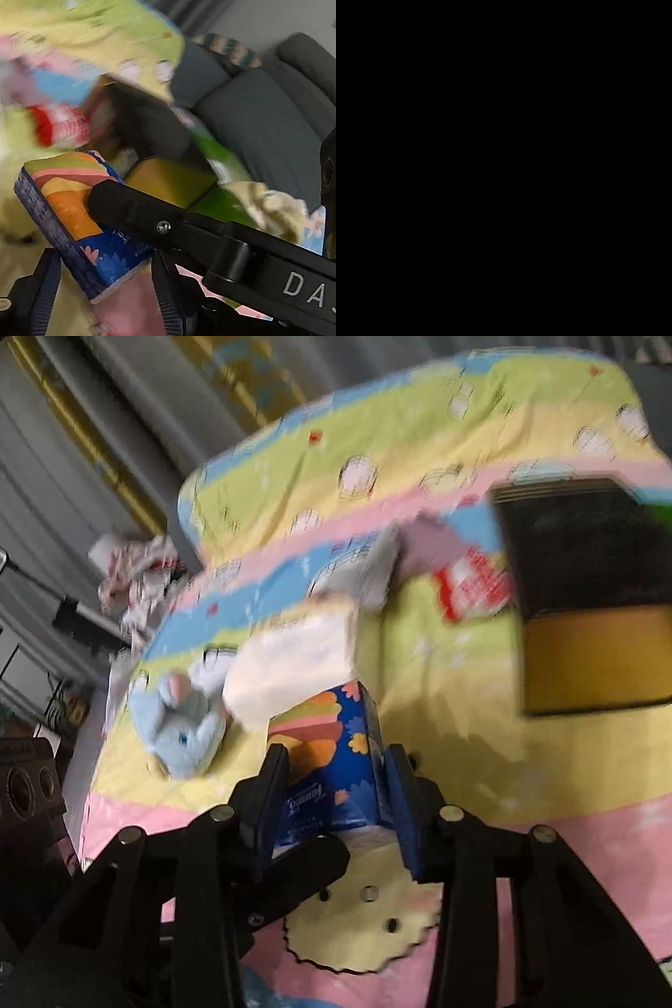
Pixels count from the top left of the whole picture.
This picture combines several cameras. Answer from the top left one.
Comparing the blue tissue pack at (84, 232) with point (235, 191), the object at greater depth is point (235, 191).
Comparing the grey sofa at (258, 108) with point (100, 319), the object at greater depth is the grey sofa at (258, 108).
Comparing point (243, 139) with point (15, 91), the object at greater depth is point (243, 139).
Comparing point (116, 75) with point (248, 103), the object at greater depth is point (248, 103).
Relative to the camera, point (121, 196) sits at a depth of 4.2 inches.
